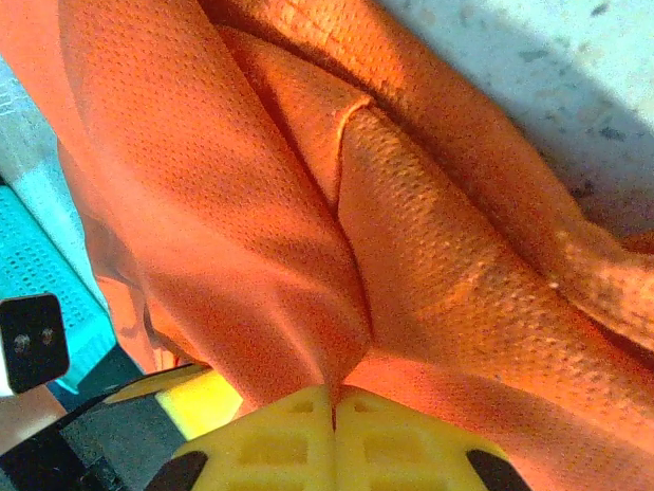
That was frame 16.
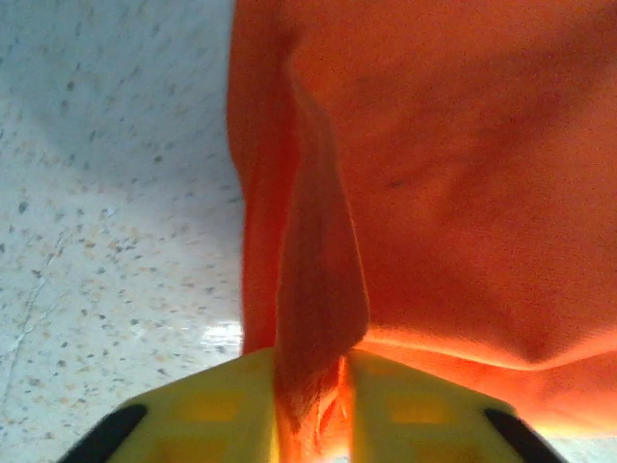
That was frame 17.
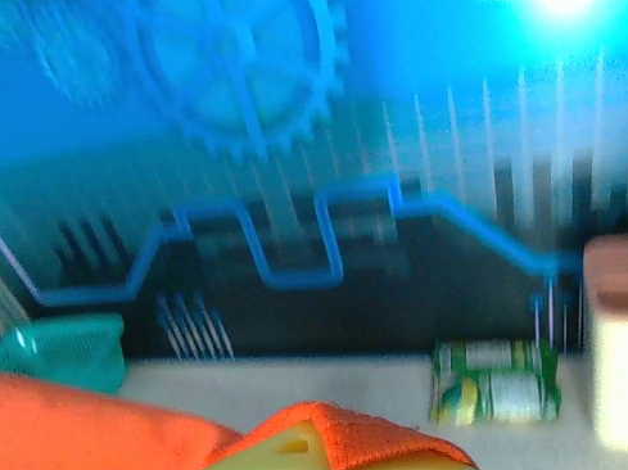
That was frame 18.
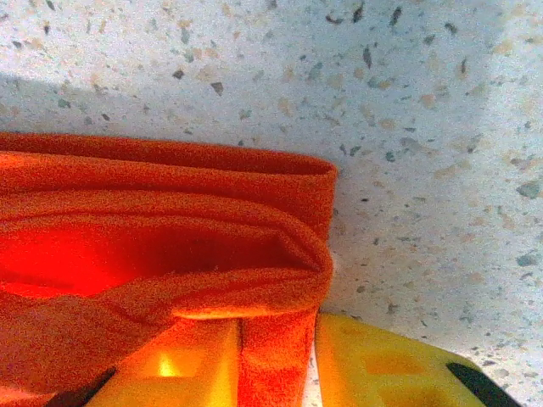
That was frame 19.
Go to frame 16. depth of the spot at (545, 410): 7.4 centimetres
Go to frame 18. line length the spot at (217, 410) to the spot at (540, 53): 65.1 centimetres
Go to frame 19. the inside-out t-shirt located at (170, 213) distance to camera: 7.2 centimetres
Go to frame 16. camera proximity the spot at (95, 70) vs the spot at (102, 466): the spot at (95, 70)
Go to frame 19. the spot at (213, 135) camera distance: 7.2 centimetres
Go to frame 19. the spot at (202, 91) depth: 6.8 centimetres
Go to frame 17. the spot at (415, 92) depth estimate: 14.6 centimetres
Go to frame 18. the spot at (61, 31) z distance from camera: 64.2 centimetres
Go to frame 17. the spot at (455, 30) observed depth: 14.0 centimetres
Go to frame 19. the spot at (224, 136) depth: 7.2 centimetres
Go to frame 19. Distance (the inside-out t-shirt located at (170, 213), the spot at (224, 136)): 2.0 centimetres
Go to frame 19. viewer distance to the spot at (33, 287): 8.2 centimetres
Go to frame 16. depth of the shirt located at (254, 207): 8.3 centimetres
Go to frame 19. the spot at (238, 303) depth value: 7.1 centimetres
